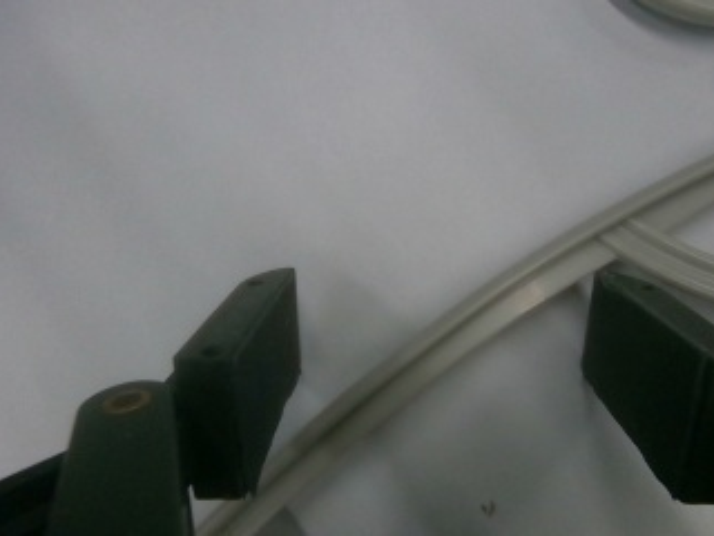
For this image, determine the depth of point (637,378). Answer in millimetres. Tell me briefly.
72 mm, roughly.
For this image, determine the depth of point (427,121). Answer in millimetres. Tell me briefly.
120 mm, roughly.
For this image, determine the depth of point (257,365). Answer in millimetres. Tell me briefly.
73 mm, roughly.
For this image, determine the depth of point (59,266). Answer in millimetres. Tell me briefly.
128 mm, roughly.
